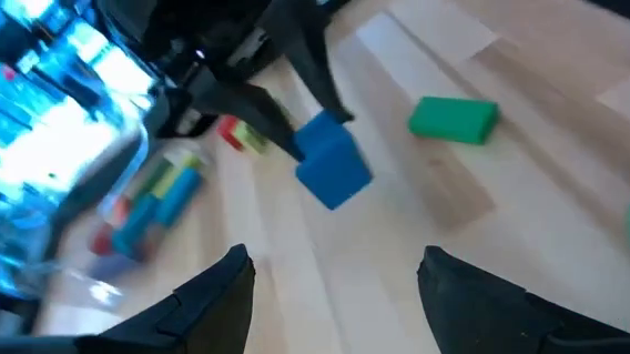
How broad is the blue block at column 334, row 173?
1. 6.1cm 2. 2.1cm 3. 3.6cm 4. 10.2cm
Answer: 3
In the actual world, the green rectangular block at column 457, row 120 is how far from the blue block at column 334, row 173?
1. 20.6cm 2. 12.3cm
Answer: 2
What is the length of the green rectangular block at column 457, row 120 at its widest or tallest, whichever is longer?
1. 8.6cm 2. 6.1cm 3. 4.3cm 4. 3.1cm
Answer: 2
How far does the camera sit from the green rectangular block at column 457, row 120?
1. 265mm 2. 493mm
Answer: 1
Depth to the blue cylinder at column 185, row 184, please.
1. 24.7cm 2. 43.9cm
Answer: 2
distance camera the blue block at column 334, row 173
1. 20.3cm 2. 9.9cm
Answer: 1
